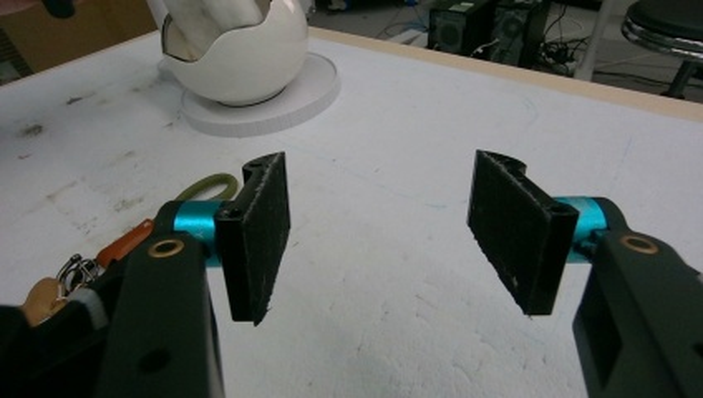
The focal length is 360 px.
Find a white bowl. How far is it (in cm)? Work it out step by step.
Location: (247, 67)
Edge pixels: (169, 67), (306, 45)
Span in the image = √((306 − 169)² + (67 − 45)²) = 139 px
Real span ≈ 12.1 cm
Depth = focal length × real span ÷ span in the image = 360 × 12.1 ÷ 139 = 31.3 cm
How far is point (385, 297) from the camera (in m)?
0.20
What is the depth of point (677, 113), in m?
0.29
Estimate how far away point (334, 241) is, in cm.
23.1
